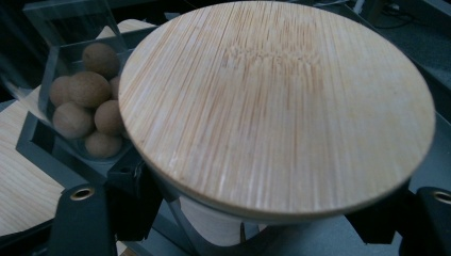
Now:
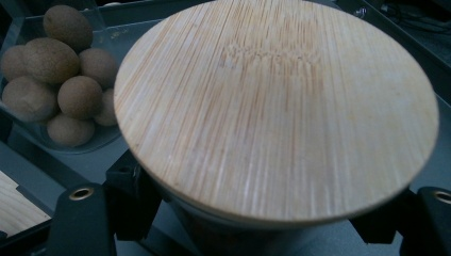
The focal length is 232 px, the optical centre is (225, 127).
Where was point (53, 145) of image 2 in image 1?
[89, 157]
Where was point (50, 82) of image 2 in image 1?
[89, 107]
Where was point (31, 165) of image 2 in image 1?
[75, 174]
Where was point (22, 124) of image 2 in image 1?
[66, 140]
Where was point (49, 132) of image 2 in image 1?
[86, 147]
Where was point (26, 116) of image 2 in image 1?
[69, 134]
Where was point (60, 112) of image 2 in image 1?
[95, 130]
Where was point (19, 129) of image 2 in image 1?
[60, 143]
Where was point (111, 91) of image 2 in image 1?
hidden
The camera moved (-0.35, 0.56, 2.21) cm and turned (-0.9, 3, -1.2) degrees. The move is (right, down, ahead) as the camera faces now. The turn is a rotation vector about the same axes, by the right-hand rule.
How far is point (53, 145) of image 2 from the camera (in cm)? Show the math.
Match in image 1: (89, 157)
Lens distortion: small
Corrected for the turn = (89, 157) rotated by (0.9, -3, 1.2) degrees = (72, 151)
Disparity in x = 72 - 53 = 19 px
Pixels from centre = 72 - 225 = -153 px
Depth = (focal length × move right - pixels from centre × move ahead) / disparity = (232 × (-0.35) - (-153) × 2.21) / 19 = (-81.2 - (-338.13)) / 19 = 256.93 / 19 = 13.5 cm
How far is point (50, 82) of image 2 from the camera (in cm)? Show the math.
Match in image 1: (89, 107)
Lens distortion: small
Corrected for the turn = (89, 107) rotated by (0.9, -3, 1.2) degrees = (72, 100)
Disparity in x = 72 - 50 = 22 px
Pixels from centre = 72 - 225 = -153 px
Depth = (focal length × move right - pixels from centre × move ahead) / disparity = (232 × (-0.35) - (-153) × 2.21) / 22 = (-81.2 - (-338.13)) / 22 = 256.93 / 22 = 11.7 cm
